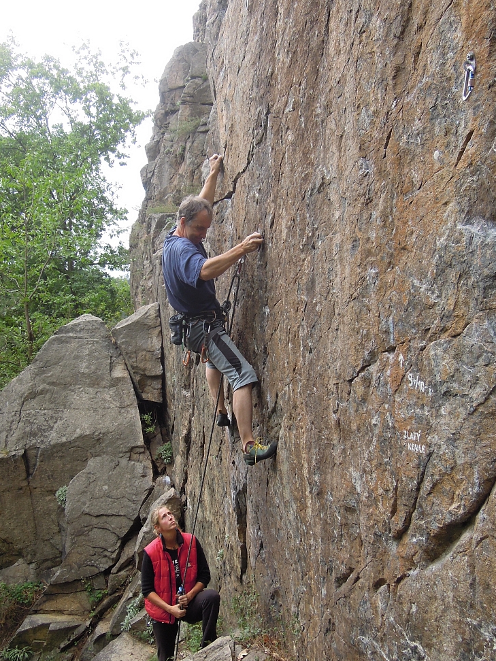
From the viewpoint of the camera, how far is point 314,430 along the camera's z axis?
367 centimetres

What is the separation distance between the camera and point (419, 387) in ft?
8.44

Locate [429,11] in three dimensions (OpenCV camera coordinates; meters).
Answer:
(0.86, -1.52, 2.56)

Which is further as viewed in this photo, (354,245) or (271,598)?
(271,598)

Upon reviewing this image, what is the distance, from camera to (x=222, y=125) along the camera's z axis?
253 inches

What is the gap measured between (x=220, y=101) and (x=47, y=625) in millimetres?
8649

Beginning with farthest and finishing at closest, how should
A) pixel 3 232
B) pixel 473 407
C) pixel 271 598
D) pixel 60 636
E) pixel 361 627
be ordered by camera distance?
1. pixel 3 232
2. pixel 60 636
3. pixel 271 598
4. pixel 361 627
5. pixel 473 407

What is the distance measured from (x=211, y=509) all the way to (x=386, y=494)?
4442 millimetres

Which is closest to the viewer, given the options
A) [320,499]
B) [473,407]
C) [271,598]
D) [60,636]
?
[473,407]

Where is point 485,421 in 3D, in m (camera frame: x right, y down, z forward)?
(0.98, 0.38, 2.19)

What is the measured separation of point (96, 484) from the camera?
977 centimetres

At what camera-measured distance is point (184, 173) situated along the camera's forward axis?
37.5 feet

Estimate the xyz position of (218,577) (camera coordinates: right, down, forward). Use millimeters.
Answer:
(-371, 3066, 6468)

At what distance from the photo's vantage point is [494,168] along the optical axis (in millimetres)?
2213

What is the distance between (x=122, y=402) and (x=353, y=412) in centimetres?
808

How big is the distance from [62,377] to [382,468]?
8840 millimetres

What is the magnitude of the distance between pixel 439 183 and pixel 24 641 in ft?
31.7

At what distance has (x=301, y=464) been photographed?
3890 millimetres

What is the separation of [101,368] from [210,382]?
583 centimetres

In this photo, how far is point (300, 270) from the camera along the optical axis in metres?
3.94

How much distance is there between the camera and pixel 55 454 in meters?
9.97

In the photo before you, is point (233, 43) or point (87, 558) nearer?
point (233, 43)

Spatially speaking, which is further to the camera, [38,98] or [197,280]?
[38,98]
